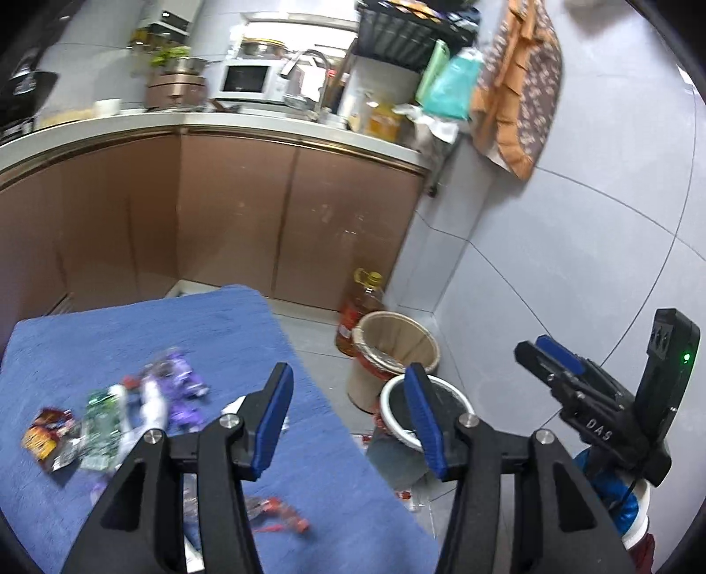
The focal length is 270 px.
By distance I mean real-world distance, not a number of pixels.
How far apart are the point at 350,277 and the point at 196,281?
2.259ft

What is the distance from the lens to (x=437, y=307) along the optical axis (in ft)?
3.11

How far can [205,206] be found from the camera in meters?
0.89

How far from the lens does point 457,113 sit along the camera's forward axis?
525 mm

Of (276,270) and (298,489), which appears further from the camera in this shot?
(276,270)

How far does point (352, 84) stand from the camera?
1.07 metres

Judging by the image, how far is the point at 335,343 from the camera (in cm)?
113.4

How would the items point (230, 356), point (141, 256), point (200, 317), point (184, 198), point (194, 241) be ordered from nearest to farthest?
point (230, 356) → point (200, 317) → point (141, 256) → point (184, 198) → point (194, 241)

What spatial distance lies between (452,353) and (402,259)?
396mm

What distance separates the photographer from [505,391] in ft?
1.71

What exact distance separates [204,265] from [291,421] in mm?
933

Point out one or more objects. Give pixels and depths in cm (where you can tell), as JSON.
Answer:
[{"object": "wrappers", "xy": [146, 406], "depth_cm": 23.9}, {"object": "blue cloth", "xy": [133, 340], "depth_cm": 33.0}, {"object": "white bin", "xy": [401, 407]}]

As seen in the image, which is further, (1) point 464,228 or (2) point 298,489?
(1) point 464,228

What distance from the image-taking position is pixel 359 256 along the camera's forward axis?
103.1 centimetres

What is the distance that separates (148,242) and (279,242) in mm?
499

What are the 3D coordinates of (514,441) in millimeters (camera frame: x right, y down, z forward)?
(54, 47, 67)

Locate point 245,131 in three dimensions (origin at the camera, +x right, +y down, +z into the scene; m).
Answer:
(-0.352, -0.560, 0.746)

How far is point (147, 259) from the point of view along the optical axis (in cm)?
75.2
